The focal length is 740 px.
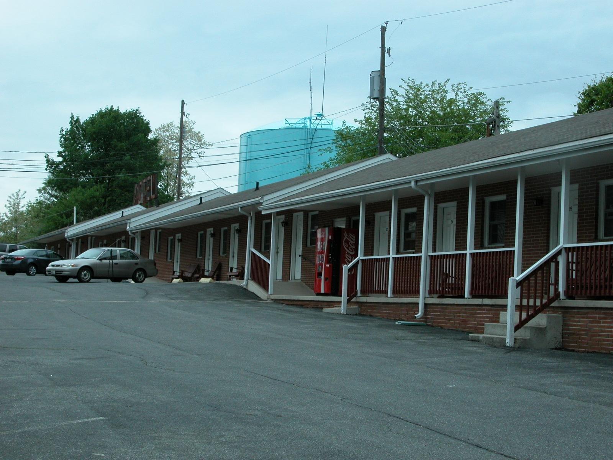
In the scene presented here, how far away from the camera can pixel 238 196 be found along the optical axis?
3198 centimetres

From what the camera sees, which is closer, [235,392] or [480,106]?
[235,392]

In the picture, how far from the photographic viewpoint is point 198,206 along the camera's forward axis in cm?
3638

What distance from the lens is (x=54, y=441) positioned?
18.9 ft

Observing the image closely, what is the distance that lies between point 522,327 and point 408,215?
8.13m

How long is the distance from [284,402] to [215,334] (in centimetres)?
628

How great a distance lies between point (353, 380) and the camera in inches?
358

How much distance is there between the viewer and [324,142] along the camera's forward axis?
56219mm

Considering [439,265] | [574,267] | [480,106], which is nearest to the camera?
[574,267]

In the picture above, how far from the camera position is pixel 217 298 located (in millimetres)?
22828

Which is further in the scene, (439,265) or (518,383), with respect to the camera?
(439,265)

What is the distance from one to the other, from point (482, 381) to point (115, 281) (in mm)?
25604

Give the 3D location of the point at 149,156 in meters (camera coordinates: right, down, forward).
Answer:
(-13.88, -6.44, 65.62)

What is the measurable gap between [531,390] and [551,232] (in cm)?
784

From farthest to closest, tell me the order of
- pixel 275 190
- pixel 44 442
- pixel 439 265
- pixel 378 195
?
pixel 275 190 > pixel 378 195 > pixel 439 265 > pixel 44 442

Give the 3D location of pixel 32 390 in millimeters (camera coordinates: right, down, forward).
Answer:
(-2861, 1676, 7770)

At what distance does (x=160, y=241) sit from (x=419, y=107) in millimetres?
23241

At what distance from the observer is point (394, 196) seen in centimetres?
1827

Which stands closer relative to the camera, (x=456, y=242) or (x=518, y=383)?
(x=518, y=383)

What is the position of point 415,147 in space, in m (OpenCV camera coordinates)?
(7.46, -5.67, 51.03)

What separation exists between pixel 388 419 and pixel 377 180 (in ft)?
39.4

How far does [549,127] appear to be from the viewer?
17.9 meters

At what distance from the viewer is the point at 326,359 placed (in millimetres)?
10805
